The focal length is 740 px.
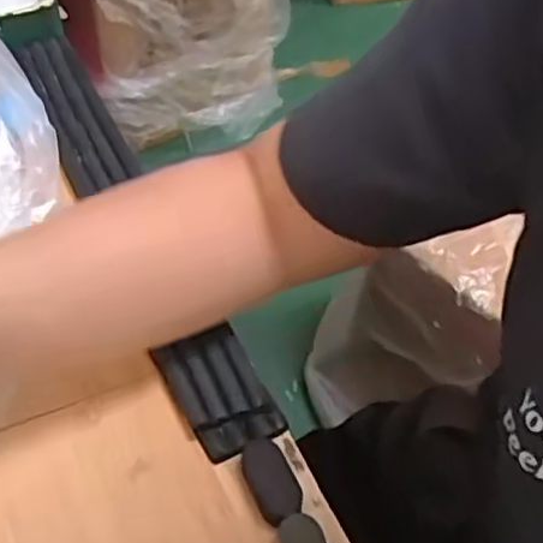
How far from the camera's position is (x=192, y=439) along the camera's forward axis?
358 mm

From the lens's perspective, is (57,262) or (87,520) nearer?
(57,262)

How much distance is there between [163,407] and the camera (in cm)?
36.4

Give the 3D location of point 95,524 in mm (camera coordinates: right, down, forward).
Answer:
(-79, 114, 328)

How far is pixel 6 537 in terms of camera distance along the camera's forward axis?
0.317 metres

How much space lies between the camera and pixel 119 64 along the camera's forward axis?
128.0 centimetres

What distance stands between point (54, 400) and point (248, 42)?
1202 millimetres

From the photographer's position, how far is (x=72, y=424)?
356 millimetres

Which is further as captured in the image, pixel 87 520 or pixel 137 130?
pixel 137 130

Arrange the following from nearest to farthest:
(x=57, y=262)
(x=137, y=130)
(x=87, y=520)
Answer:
(x=57, y=262) → (x=87, y=520) → (x=137, y=130)

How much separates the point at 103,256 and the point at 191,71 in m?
1.170

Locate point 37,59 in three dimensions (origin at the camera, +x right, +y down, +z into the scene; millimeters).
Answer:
(-168, -153, 517)

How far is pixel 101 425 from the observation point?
0.356 meters

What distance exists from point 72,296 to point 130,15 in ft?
3.448

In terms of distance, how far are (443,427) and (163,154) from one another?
1.112 m

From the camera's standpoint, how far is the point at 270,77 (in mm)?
1629

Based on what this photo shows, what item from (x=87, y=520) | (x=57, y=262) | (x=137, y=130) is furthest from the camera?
(x=137, y=130)

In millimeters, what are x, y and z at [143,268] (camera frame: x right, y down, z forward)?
(-54, -1, 308)

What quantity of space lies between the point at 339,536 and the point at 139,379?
0.120 metres

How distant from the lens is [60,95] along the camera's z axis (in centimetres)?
49.9

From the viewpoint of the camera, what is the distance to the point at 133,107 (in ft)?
4.436

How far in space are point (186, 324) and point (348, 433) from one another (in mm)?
224
